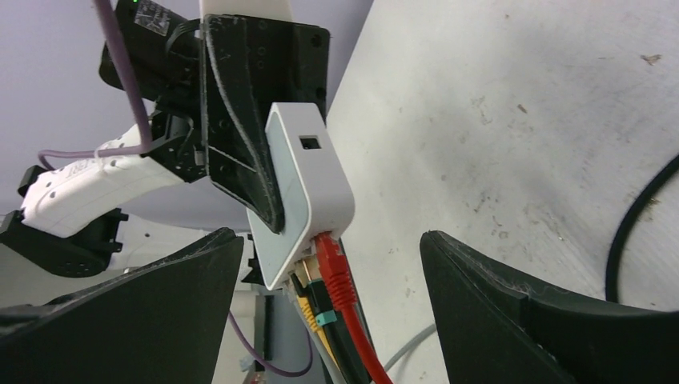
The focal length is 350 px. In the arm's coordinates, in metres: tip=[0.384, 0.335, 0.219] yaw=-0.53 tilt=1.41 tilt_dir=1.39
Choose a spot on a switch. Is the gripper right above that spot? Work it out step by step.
Switch: at (308, 199)
Spot straight below the gripper: (603, 258)
Offset right in the picture ~ -0.001 m
Offset up in the picture ~ 0.015 m
Picture right, in the arm's axes = (cos(yaw), sin(yaw)) = (cos(-0.53), sin(-0.53)) = (0.863, -0.506)
Picture up, in the arm's axes = (-sin(yaw), cos(yaw)) = (0.506, 0.863)
Move = offset right * picture right + offset up * picture up = -0.001 * (0.863, -0.506) + 0.015 * (0.506, 0.863) = (0.007, 0.013) m
Target = tip + move = (0.384, 0.335) + (0.007, 0.013) = (0.391, 0.348) m
Length of the move = sqrt(0.007**2 + 0.013**2) = 0.015 m
Lined up (within 0.02 m)? 0.015 < 0.02, so yes
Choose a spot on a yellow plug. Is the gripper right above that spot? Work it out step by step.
Yellow plug: at (307, 308)
Spot straight below the gripper: (603, 258)
Offset right in the picture ~ -0.050 m
Offset up in the picture ~ -0.030 m
Picture right, in the arm's axes = (cos(yaw), sin(yaw)) = (cos(-0.53), sin(-0.53)) = (0.863, -0.506)
Picture up, in the arm's axes = (-sin(yaw), cos(yaw)) = (0.506, 0.863)
Move = offset right * picture right + offset up * picture up = -0.050 * (0.863, -0.506) + (-0.030) * (0.506, 0.863) = (-0.058, -0.001) m
Target = tip + move = (0.384, 0.335) + (-0.058, -0.001) = (0.326, 0.334) m
Length of the move = sqrt((-0.058)**2 + (-0.001)**2) = 0.058 m
Lined up (within 0.02 m)? 0.058 >= 0.02, so no
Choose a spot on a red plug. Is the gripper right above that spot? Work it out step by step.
Red plug: at (335, 272)
Spot straight below the gripper: (603, 258)
Offset right in the picture ~ -0.008 m
Offset up in the picture ~ -0.015 m
Picture right, in the arm's axes = (cos(yaw), sin(yaw)) = (cos(-0.53), sin(-0.53)) = (0.863, -0.506)
Picture up, in the arm's axes = (-sin(yaw), cos(yaw)) = (0.506, 0.863)
Move = offset right * picture right + offset up * picture up = -0.008 * (0.863, -0.506) + (-0.015) * (0.506, 0.863) = (-0.014, -0.009) m
Target = tip + move = (0.384, 0.335) + (-0.014, -0.009) = (0.370, 0.326) m
Length of the move = sqrt((-0.014)**2 + (-0.009)**2) = 0.017 m
Lined up (within 0.02 m)? 0.017 < 0.02, so yes
